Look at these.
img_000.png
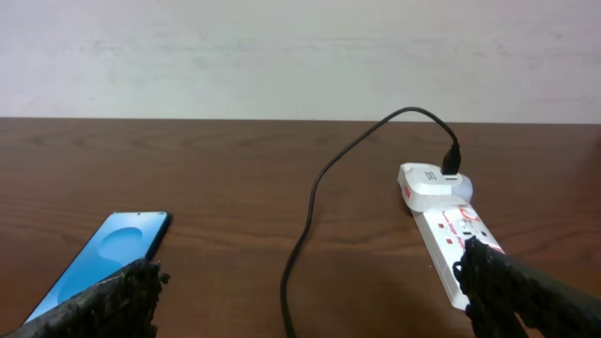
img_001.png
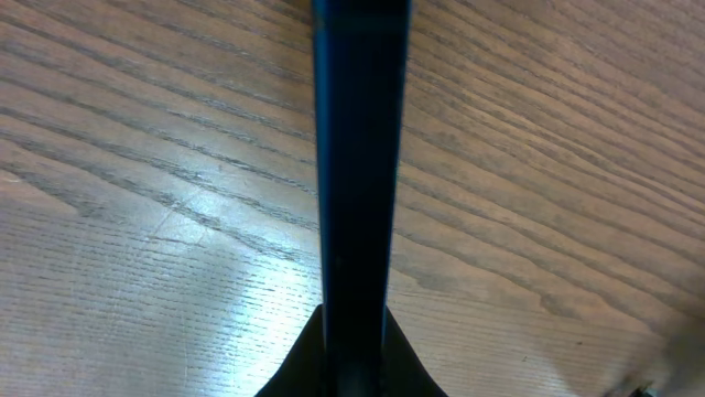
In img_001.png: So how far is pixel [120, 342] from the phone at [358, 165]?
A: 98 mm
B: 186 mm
B
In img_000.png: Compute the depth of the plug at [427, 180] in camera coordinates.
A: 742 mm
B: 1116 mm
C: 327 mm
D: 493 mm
C
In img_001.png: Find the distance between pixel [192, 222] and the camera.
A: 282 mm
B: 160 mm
B
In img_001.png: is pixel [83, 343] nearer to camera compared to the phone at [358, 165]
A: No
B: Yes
A
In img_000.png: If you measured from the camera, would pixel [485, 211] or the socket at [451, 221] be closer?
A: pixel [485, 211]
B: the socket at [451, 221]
B
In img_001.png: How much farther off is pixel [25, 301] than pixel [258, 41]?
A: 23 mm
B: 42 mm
A
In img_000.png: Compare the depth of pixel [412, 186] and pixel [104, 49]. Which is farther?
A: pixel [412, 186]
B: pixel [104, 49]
B
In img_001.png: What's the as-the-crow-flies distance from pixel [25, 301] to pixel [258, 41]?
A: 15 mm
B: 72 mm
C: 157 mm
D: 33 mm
C
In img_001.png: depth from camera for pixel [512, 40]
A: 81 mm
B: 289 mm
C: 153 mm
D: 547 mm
C
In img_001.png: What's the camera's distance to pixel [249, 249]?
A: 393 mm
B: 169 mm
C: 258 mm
B
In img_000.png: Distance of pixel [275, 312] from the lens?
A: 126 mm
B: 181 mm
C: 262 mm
C
